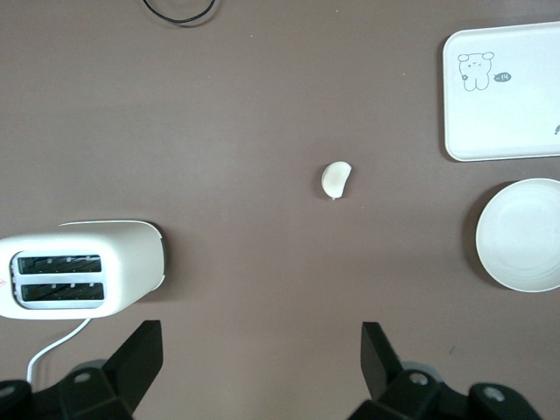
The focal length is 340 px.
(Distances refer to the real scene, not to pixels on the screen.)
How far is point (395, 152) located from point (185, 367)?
56.7 cm

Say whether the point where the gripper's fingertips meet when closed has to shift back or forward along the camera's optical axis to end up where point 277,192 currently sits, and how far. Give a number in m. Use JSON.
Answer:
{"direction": "forward", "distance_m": 0.455}

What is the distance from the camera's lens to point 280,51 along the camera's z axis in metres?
0.600

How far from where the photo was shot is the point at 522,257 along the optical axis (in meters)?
0.599

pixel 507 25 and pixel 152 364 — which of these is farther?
pixel 507 25

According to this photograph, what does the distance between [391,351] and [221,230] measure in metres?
0.529

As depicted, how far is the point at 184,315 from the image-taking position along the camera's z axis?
0.646m

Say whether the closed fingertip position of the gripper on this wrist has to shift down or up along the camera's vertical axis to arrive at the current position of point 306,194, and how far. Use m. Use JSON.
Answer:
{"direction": "up", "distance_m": 0.097}

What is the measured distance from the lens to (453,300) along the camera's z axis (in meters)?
0.617

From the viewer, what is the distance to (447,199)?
0.605 m

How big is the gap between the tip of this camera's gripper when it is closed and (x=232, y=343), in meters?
0.522

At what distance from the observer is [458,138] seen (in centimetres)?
59.2

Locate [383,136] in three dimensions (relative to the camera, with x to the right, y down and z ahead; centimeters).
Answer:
(17.9, -13.8, 60.2)

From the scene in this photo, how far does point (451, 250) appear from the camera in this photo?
2.005ft

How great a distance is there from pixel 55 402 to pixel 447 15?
2.350 feet

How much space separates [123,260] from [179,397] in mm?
339

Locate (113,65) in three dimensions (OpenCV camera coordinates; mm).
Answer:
(-311, -273, 617)

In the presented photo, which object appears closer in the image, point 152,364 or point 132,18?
point 152,364

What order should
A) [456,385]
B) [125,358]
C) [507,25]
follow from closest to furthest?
[125,358] → [507,25] → [456,385]

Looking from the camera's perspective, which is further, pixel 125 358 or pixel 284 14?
pixel 284 14

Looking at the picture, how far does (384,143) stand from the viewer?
1.978 ft

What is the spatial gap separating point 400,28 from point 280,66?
21.8 cm

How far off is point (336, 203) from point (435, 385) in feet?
1.711

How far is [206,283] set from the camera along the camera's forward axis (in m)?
0.639

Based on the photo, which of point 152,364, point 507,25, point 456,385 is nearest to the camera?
point 152,364

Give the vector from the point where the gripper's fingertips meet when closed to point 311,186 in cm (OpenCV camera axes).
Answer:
(6.3, -11.1, 45.1)

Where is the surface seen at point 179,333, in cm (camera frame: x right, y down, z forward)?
(-19.8, 23.1, 64.9)
